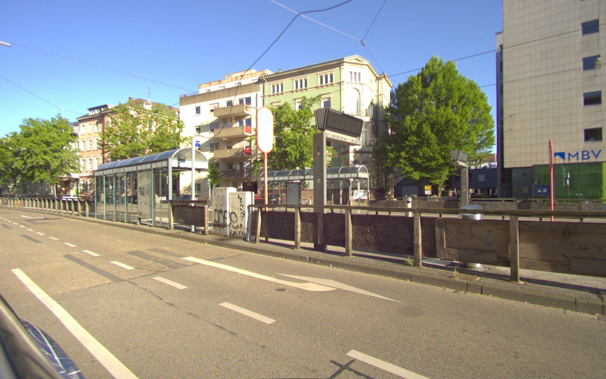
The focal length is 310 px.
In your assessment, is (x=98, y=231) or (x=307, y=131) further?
(x=307, y=131)

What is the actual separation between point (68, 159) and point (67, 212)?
1584 inches

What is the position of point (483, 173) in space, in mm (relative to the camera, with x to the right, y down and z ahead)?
(37645, -2968, 63978)

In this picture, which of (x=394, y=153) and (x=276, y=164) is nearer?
(x=394, y=153)

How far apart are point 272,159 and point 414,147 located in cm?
1718

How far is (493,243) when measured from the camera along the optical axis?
4.80 meters

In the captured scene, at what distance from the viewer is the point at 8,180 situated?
205 ft

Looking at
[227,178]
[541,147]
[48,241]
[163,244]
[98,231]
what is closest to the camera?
[163,244]

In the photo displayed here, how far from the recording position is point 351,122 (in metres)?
7.86

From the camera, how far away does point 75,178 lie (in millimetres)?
61574

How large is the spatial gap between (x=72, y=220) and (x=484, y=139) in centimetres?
3627

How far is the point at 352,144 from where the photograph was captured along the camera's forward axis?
8306 mm

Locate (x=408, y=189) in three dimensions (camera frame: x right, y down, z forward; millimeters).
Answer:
(17617, 92, 50248)

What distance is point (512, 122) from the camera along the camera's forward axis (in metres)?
33.4

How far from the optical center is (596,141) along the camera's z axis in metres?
29.0

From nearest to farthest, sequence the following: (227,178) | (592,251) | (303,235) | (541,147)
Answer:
1. (592,251)
2. (303,235)
3. (541,147)
4. (227,178)

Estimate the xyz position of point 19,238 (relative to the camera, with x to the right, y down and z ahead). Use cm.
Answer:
(-949, 167, 1070)

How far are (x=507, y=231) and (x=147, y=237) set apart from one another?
393 inches

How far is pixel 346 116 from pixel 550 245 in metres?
4.75

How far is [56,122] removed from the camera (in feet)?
184

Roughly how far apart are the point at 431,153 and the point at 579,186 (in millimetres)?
12058

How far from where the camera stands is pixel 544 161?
3150cm
